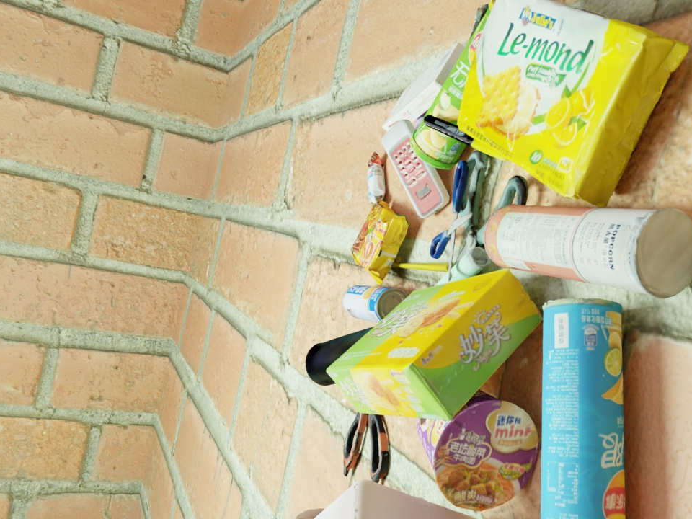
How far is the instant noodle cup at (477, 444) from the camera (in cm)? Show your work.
Opposite edges: (434, 473), (536, 426)
Physical size across the view ~ 11.5 cm
Size in pixels = sqrt((536 - 434)**2 + (473 - 426)**2) = 112 px
Focal length ~ 660 px
Distance from the camera = focal length * physical size / size in pixels = 660 * 11.5 / 112 = 67.8 cm
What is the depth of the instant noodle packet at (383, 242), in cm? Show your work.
Opposite edges: (404, 216), (373, 278)
Physical size across the view ~ 10.5 cm
Size in pixels = sqrt((404 - 373)**2 + (278 - 216)**2) = 69 px
Distance from the camera = focal length * physical size / size in pixels = 660 * 10.5 / 69 = 100.4 cm
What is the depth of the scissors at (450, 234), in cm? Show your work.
Opposite edges: (465, 161), (438, 282)
Physical size across the view ~ 15.3 cm
Size in pixels = sqrt((465 - 438)**2 + (282 - 161)**2) = 124 px
Distance from the camera = focal length * physical size / size in pixels = 660 * 15.3 / 124 = 81.4 cm
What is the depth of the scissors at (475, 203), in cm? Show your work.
Opposite edges: (481, 152), (481, 247)
Physical size across the view ~ 11.2 cm
Size in pixels = 247 - 152 = 95 px
Distance from the camera = focal length * physical size / size in pixels = 660 * 11.2 / 95 = 77.8 cm
